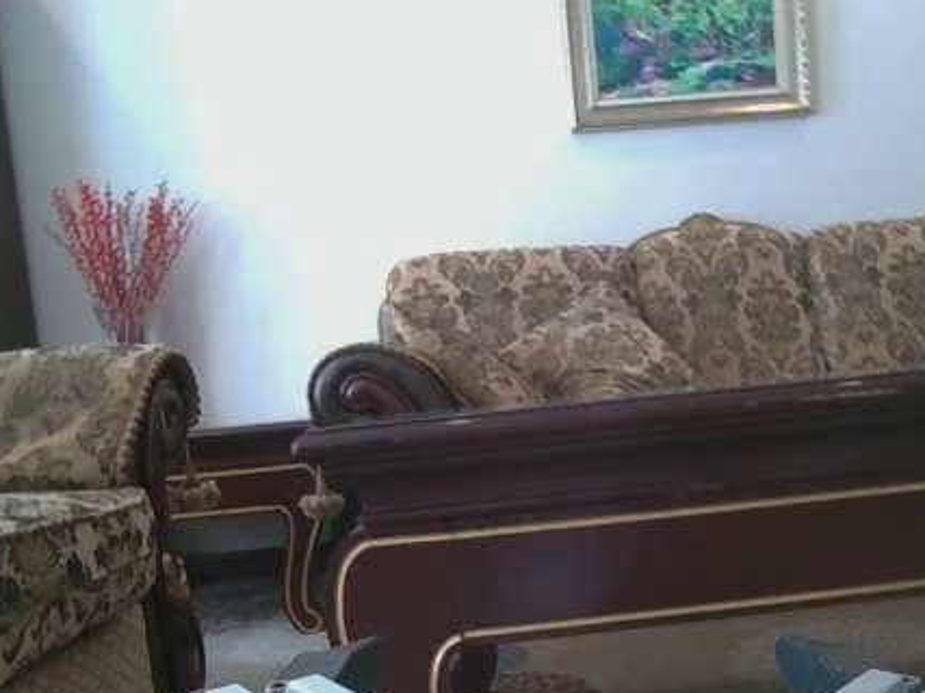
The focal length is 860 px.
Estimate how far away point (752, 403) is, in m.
0.741
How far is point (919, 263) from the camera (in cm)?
257.1
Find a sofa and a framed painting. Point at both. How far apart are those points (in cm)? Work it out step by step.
Sofa: at (728, 306), depth ≈ 255.9 cm
Framed painting: at (685, 24), depth ≈ 279.9 cm
Difference in the image plane ≈ 97.7 cm
Depth difference = 279.9 - 255.9 = 24.0 cm
Distance = √(difference in the image plane² + depth difference²) = √(97.7² + 24.0²) = 100.6 cm
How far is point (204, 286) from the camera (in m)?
2.781
